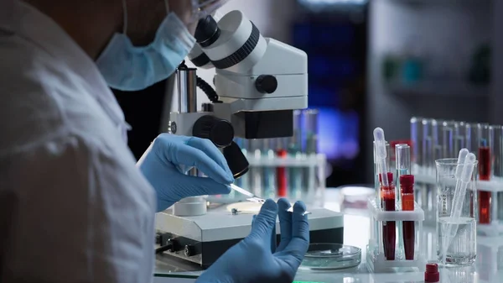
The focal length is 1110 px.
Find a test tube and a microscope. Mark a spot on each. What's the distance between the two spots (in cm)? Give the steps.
Test tube: at (401, 171), depth ≈ 151.7 cm
Microscope: at (229, 116), depth ≈ 162.7 cm
Difference in the image plane ≈ 24.9 cm
Depth difference = 162.7 - 151.7 = 11.0 cm
Distance = √(difference in the image plane² + depth difference²) = √(24.9² + 11.0²) = 27.2 cm
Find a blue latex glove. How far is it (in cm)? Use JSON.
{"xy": [176, 166], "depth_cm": 153.1}
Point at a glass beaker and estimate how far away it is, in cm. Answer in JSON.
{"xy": [458, 227], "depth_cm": 150.3}
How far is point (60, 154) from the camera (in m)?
1.13
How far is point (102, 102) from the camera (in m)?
1.22
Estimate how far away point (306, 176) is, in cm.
195.8
